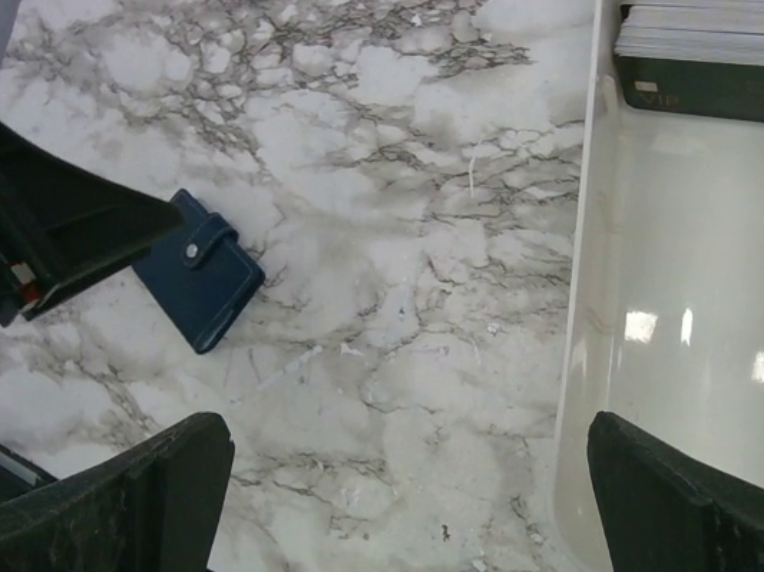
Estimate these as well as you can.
### Would a rule saying the gripper must be to the right of the wallet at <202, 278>, in the camera's view, be satisfied?
(A) no
(B) yes
B

### Relative to the gripper in the camera image, which side does the wallet leave unoccupied, right or left?
(A) left
(B) right
B

### Assuming grippers parked at each side edge of the image and the closer one picks things up, will the right gripper pick up the white tray at <708, 221>?
(A) yes
(B) no
A

